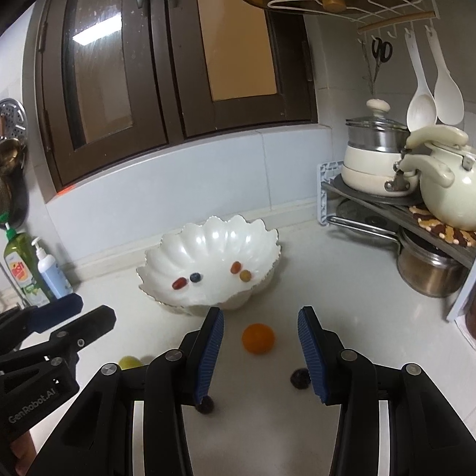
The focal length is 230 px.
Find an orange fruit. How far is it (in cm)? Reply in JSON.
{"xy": [258, 338], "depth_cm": 28.9}
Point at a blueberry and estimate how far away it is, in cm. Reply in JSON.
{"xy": [301, 377], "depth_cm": 24.2}
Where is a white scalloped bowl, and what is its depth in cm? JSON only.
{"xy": [207, 248], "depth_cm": 51.8}
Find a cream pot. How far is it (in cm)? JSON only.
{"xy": [445, 182], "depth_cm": 19.9}
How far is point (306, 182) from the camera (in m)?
0.562
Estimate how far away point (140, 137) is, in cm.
44.5
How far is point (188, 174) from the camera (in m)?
0.472
